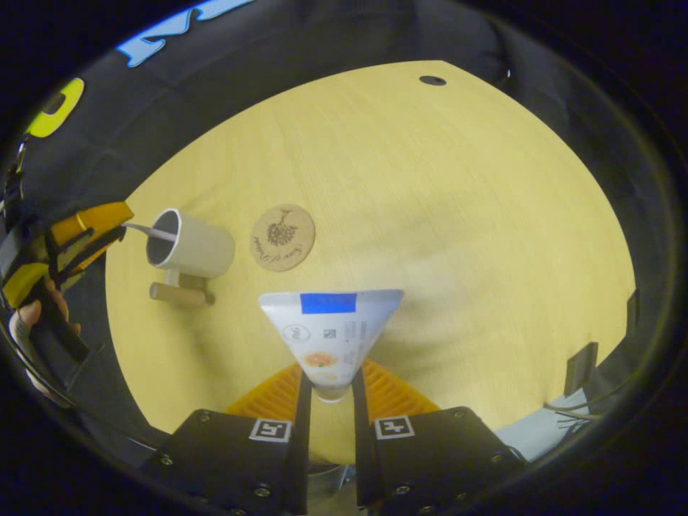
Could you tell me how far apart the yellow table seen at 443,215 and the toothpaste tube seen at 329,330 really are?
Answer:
22.4 cm.
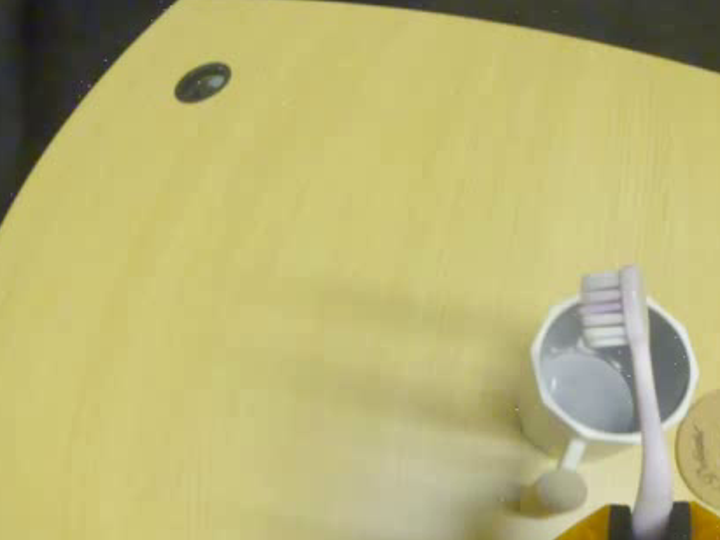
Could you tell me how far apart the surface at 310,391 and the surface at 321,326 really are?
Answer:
5.1 cm.
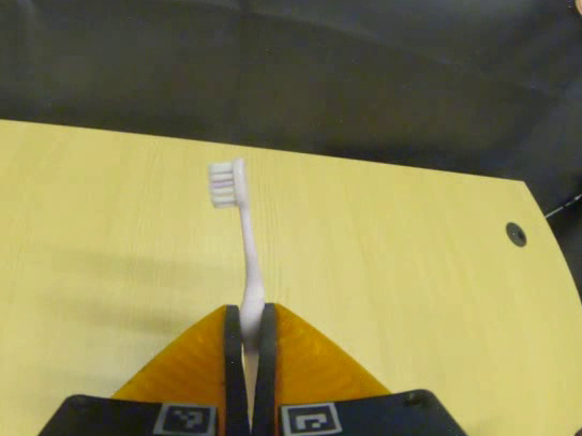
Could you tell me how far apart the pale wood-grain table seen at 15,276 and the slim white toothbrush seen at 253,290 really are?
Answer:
28.1 cm.
